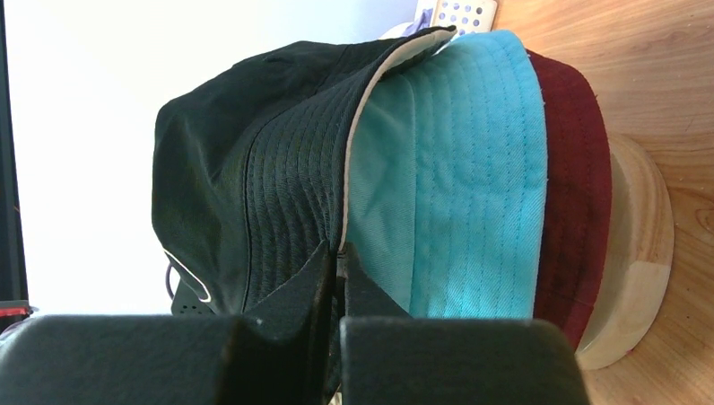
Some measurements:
Quick one: depth of the wooden stand at (641, 230)?
a: 9 cm b: 19 cm
b
What's the camera's distance to the maroon hat at (574, 186)?
a: 16 cm b: 11 cm
a
Distance from the teal hat at (461, 167) to the surface at (665, 236)?
a: 12 cm b: 7 cm
a
For this image, determine the depth of the teal hat at (461, 167).
a: 15 cm b: 3 cm c: 5 cm d: 9 cm
a
In this picture, how far from the camera is the surface at (370, 198)?
a: 26 cm b: 42 cm c: 16 cm
c
Okay, how far behind the black hat at (274, 167) does the surface at (637, 306) sit?
a: 3 cm b: 7 cm
a
i need the depth for the surface at (457, 96)
a: 7 cm b: 4 cm c: 2 cm d: 15 cm
d
From this vantage point, how far off is the surface at (665, 236)?
a: 10 cm b: 3 cm c: 19 cm d: 5 cm
c
